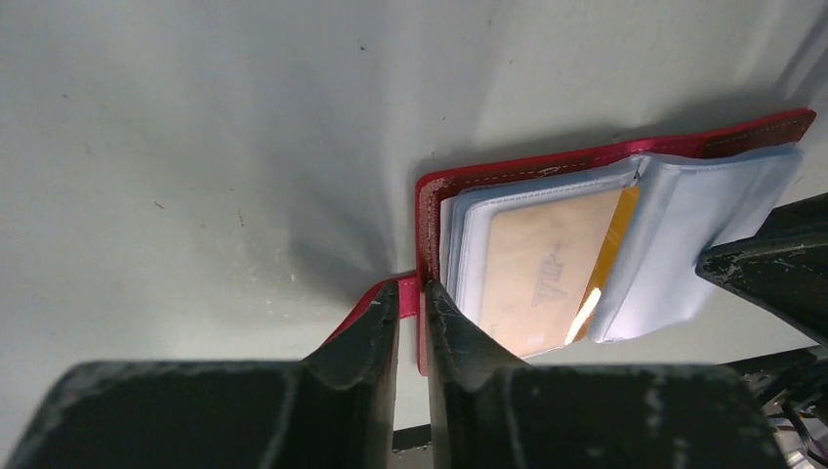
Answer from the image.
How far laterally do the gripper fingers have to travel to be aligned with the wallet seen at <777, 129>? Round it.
It's 14 cm right.

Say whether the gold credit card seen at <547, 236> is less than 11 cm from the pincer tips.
yes

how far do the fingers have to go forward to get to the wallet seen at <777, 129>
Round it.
The wallet seen at <777, 129>: 5 cm.

